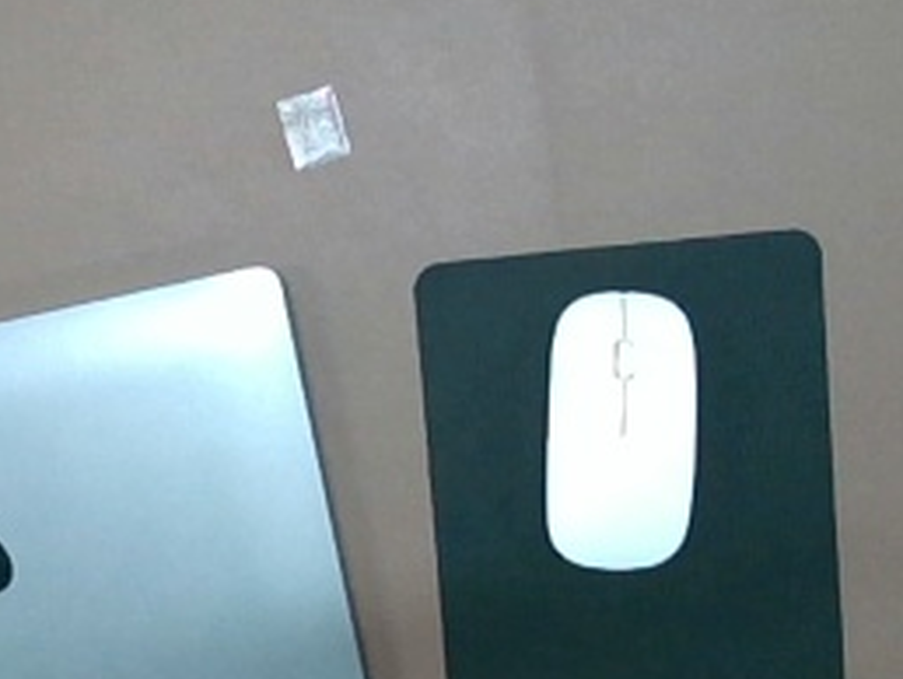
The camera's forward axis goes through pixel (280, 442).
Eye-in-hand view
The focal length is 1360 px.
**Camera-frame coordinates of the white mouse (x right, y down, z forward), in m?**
(0.140, -0.038, 0.551)

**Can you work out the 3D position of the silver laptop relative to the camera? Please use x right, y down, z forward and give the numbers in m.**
(-0.119, 0.054, 0.581)

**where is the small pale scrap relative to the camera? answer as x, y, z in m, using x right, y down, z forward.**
(0.014, -0.136, 0.560)

